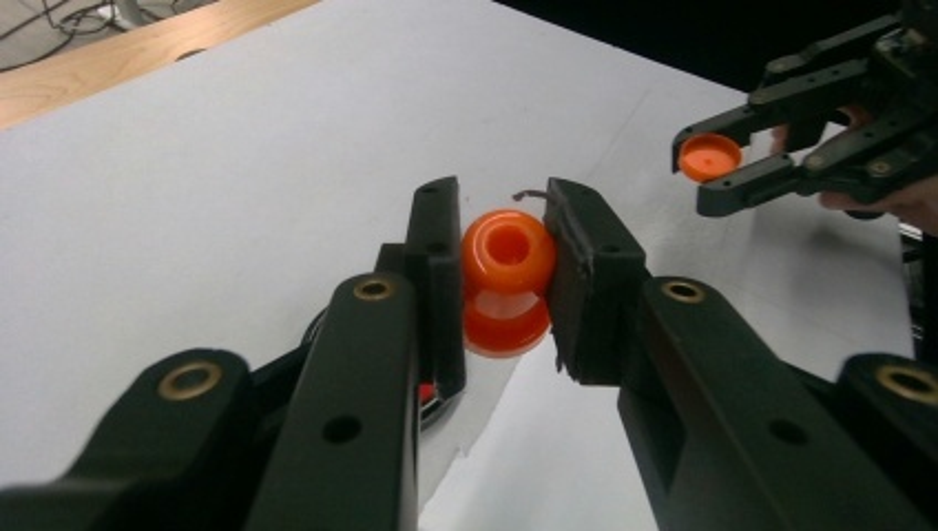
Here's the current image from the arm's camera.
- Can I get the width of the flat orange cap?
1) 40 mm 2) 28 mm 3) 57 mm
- 2)
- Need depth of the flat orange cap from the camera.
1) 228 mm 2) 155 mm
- 1)
